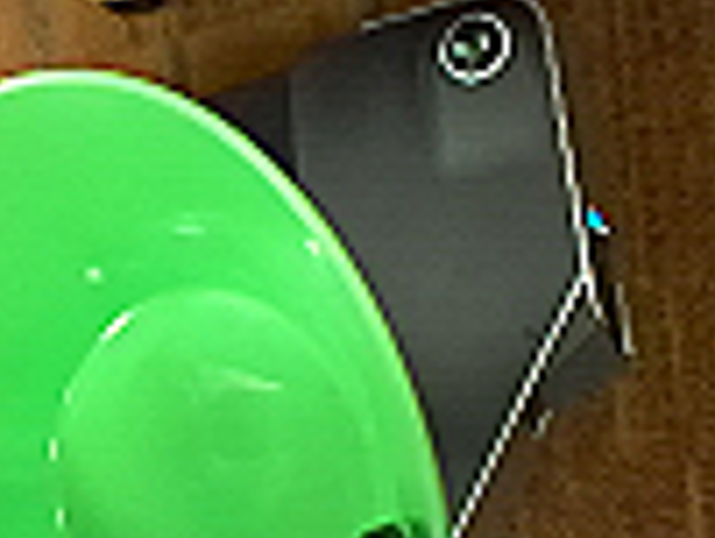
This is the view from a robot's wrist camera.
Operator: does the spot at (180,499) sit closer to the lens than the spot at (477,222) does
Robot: yes
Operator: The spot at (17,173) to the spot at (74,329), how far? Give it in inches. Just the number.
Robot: 1.9
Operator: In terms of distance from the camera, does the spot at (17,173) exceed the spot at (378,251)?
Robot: no
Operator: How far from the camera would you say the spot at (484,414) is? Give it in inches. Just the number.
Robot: 18.7
